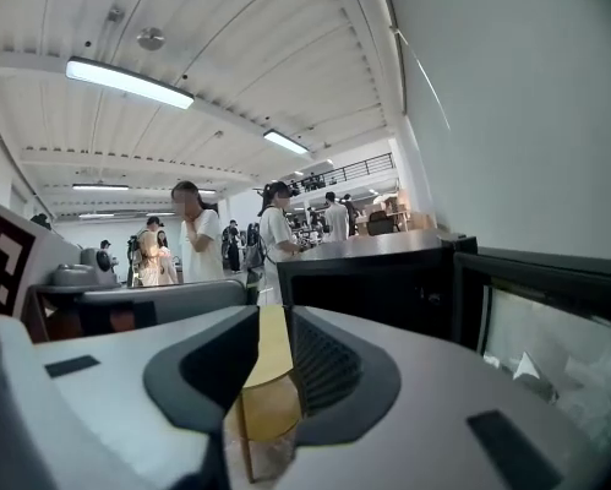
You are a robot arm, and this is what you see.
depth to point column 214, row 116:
176.4 centimetres
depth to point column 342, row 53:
137.7 centimetres
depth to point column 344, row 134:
345.8 centimetres
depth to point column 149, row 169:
248.2 centimetres
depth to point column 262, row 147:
328.2 centimetres
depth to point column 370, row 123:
315.2 centimetres
